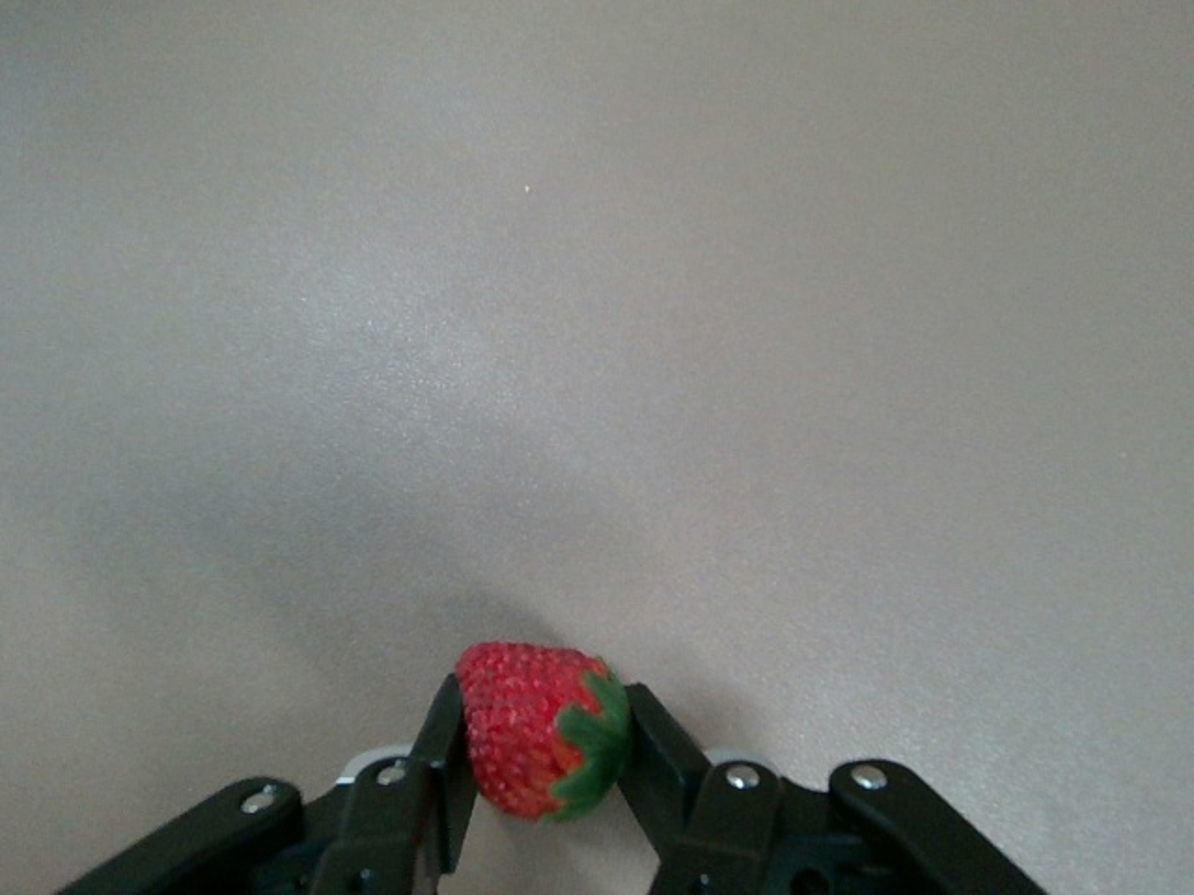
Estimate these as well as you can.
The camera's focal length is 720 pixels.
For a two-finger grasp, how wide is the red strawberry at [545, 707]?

around 3.0 cm

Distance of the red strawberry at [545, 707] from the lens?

around 12.9 cm

